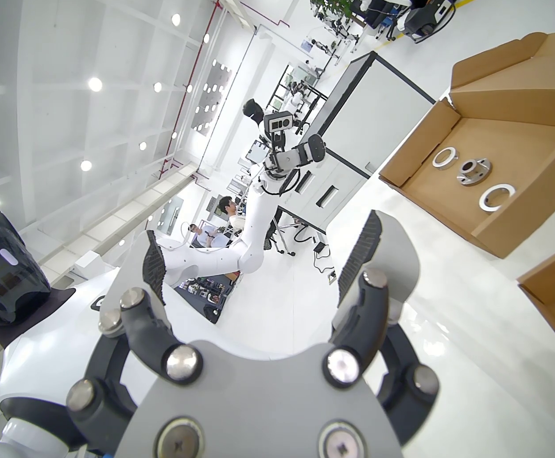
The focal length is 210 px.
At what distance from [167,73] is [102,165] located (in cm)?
258.0

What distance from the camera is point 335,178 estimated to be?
0.964 metres

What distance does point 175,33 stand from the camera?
409.6 centimetres

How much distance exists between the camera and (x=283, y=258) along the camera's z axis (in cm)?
333.5

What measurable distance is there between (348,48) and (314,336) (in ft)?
18.037

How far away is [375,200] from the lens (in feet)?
2.078

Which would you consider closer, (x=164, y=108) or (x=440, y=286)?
(x=440, y=286)

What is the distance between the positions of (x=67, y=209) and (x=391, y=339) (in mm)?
5769

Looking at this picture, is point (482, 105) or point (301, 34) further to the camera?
point (301, 34)

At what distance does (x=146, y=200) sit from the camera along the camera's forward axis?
5.557m

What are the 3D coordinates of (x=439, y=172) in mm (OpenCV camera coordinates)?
(350, -123, 461)

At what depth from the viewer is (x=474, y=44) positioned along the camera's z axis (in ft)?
5.037

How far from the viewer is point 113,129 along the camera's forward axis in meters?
3.994

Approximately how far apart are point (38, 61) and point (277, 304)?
14.506 ft

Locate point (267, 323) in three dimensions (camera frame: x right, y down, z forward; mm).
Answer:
(-152, 1188, 2720)

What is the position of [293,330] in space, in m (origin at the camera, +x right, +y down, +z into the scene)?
(0.129, 0.988, 2.104)

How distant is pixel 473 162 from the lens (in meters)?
0.368

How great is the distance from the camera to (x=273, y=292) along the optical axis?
3051mm

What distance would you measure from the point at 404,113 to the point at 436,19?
2764mm

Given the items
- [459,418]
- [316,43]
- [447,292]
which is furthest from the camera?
[316,43]

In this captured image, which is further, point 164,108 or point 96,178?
point 164,108

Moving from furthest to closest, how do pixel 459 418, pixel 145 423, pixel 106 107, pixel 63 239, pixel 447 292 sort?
pixel 63 239 → pixel 106 107 → pixel 447 292 → pixel 459 418 → pixel 145 423

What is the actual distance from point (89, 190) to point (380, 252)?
592.9 cm
